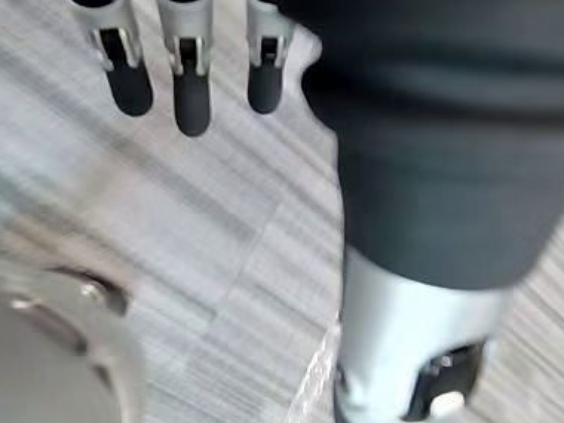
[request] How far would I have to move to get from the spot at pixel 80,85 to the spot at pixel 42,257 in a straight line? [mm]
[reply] 206 millimeters.
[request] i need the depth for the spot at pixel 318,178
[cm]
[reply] 69.0 centimeters.
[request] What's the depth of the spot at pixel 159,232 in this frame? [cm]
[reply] 55.8 centimeters.
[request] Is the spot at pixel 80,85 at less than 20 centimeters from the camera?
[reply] No.
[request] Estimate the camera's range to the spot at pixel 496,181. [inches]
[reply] 2.5 inches.
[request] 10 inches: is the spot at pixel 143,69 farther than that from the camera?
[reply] No.
